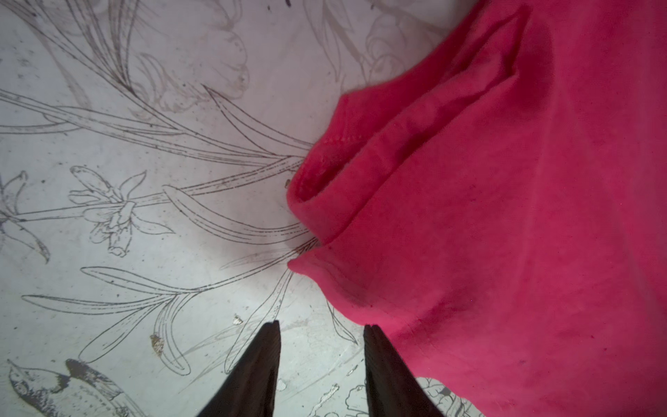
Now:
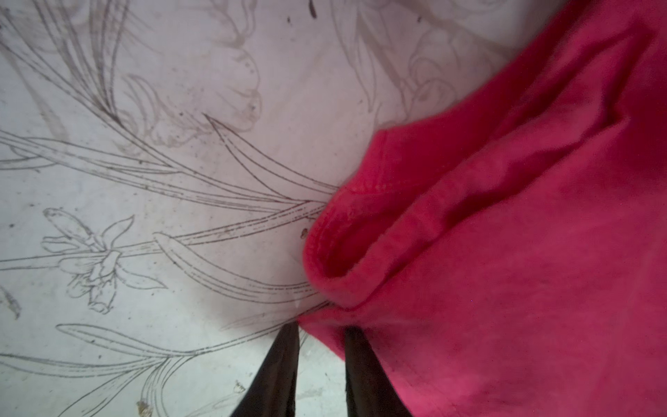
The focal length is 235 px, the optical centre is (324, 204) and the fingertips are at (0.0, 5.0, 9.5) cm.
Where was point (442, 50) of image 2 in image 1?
[392, 31]
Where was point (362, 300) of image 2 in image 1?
[336, 232]
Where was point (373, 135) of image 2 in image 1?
[339, 99]
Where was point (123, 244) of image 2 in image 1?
[137, 195]
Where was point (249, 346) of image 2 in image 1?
[245, 282]
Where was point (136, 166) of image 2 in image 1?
[147, 129]
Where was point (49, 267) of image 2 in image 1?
[74, 216]
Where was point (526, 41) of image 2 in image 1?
[457, 23]
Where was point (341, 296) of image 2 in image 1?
[318, 229]
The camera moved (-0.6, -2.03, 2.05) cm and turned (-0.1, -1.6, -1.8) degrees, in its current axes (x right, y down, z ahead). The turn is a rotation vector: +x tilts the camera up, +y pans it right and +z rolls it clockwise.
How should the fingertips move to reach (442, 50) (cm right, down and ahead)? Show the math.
In image 1: (392, 31)
Lens distortion: small
Corrected for the turn = (392, 31) rotated by (0.1, 1.6, 1.8) degrees = (405, 31)
Disparity in x = 405 − 442 = -37 px
Pixels from centre = 405 − 324 = 81 px
Depth = (focal length × move right − pixels from centre × move ahead) / disparity = (235 × (-0.6) − 81 × 2.05) / (-37) = (-141 − 166.05) / (-37) = -307.05 / (-37) = 8.3 cm
Right of the camera ≈ 4.2 cm
Down from the camera ≈ -5.1 cm
Offset = (right, down, depth) − fingertips = (4.2, -5.1, 8.3) − (0.0, 5.0, 9.5) = (4.2, -10.1, -1.2) cm
Would the fingertips close on that exact spot? no
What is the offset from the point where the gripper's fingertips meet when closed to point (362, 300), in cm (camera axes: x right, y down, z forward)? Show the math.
In image 1: (336, 232)
Lens distortion: small
Corrected for the turn = (336, 232) rotated by (0.1, 1.6, 1.8) degrees = (342, 232)
Disparity in y = 232 − 300 = -68 px
Pixels from centre = 232 − 204 = 28 px
Depth = (focal length × move down − pixels from centre × move ahead) / disparity = (235 × (-2.03) − 28 × 2.05) / (-68) = (-477.05 − 57.4) / (-68) = -534.45 / (-68) = 7.9 cm
Right of the camera ≈ 1.3 cm
Down from the camera ≈ 3.0 cm
Offset = (right, down, depth) − fingertips = (1.3, 3.0, 7.9) − (0.0, 5.0, 9.5) = (1.3, -2.0, -1.6) cm
Would the fingertips close on that exact spot? no
